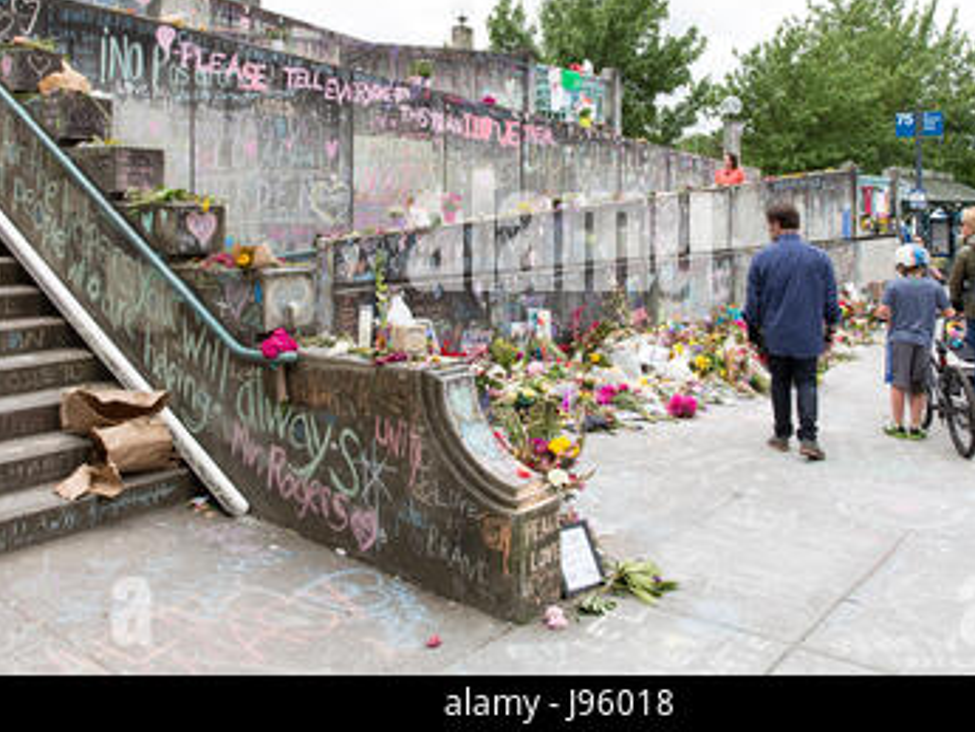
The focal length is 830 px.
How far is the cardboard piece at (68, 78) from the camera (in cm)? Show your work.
Edge pixels: (38, 84), (90, 83)
True size ≈ 35.8 cm
Size in the image = √((90 − 38)² + (84 − 83)²) = 52 px
Depth = focal length × true size / size in the image = 830 × 35.8 / 52 = 571.4 cm
